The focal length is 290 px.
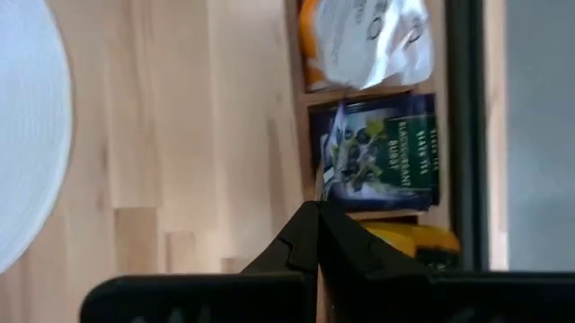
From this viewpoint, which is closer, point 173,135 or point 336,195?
point 336,195

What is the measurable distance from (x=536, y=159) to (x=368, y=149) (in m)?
1.134

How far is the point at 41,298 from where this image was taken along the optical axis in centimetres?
24.7

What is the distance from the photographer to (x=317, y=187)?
19.7 centimetres

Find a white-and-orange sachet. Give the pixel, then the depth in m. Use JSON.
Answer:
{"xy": [359, 40], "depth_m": 0.142}

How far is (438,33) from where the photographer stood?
22.0cm

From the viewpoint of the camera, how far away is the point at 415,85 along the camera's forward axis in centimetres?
16.3

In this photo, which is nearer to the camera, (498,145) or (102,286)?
(102,286)

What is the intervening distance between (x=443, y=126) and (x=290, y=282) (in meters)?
0.222

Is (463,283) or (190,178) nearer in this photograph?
(463,283)

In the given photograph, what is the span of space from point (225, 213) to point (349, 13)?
0.169 metres

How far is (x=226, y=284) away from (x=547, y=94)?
51.67 inches

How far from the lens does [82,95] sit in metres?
0.239

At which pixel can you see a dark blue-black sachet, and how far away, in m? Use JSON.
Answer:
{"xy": [382, 157], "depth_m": 0.172}

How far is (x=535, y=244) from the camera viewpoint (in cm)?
99.8

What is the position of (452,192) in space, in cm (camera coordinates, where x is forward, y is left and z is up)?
(21.7, -12.0, -2.2)

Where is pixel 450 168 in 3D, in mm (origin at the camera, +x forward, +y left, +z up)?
(217, -119, -4)

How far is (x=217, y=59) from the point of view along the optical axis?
232 millimetres

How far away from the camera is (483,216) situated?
0.683ft
